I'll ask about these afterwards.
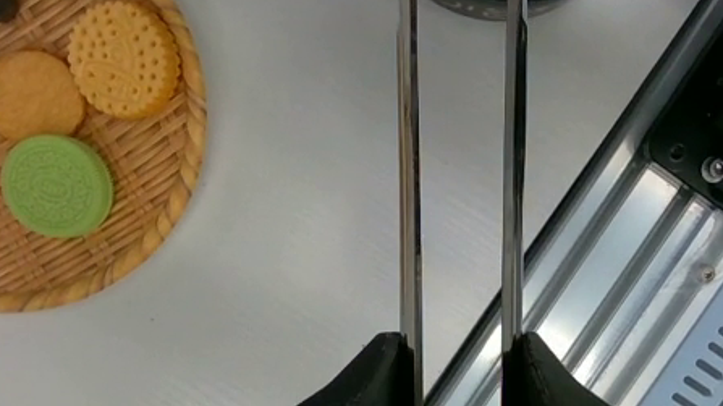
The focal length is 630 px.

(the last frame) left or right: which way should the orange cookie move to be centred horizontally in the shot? right
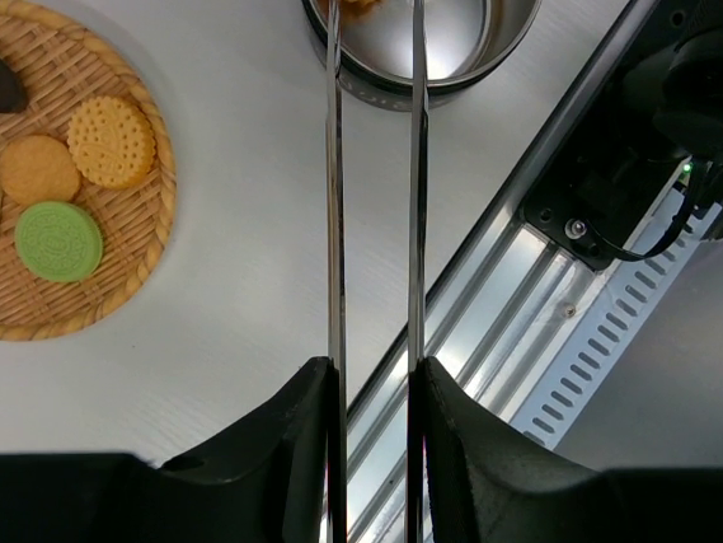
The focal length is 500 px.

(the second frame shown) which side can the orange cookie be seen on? left
